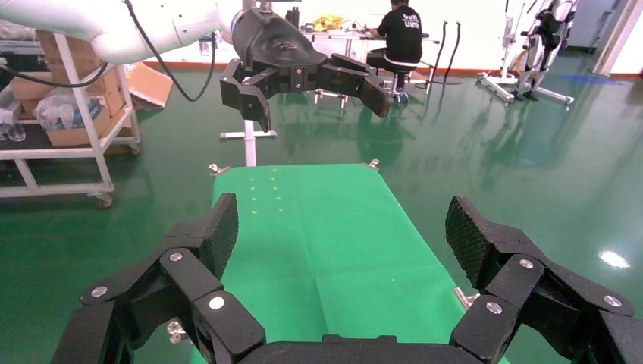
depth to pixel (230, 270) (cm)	79.2
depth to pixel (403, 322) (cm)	68.3
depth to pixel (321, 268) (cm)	80.5
